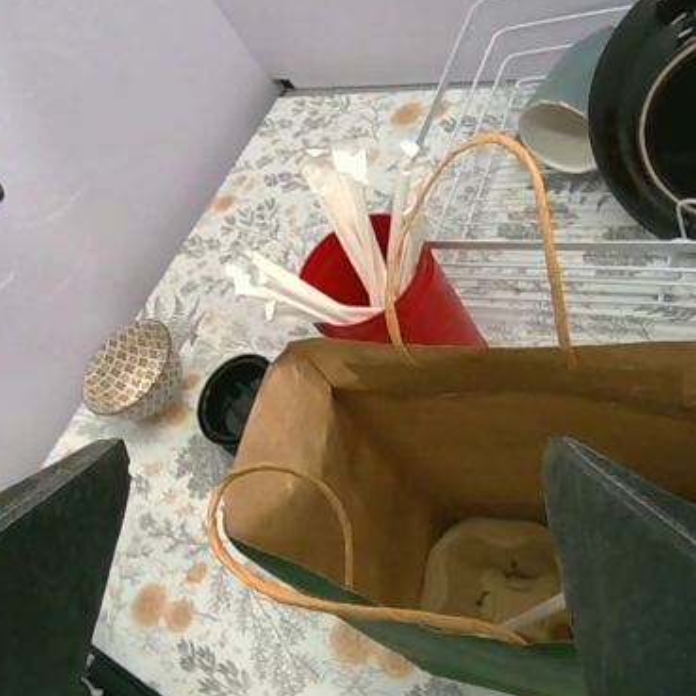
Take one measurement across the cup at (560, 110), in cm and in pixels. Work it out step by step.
True span ~ 10.5 cm
Edges: (553, 169), (568, 47)
Apparent span = sqrt((568 - 553)**2 + (169 - 47)**2) = 123 px
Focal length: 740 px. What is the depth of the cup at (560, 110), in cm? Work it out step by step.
Depth = focal length * true span / apparent span = 740 * 10.5 / 123 = 63.2 cm
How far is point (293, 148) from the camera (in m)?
0.951
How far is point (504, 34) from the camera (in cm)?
78.5
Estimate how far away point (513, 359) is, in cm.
32.0
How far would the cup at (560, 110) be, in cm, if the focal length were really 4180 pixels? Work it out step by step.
Depth = focal length * true span / apparent span = 4180 * 10.5 / 123 = 356.8 cm
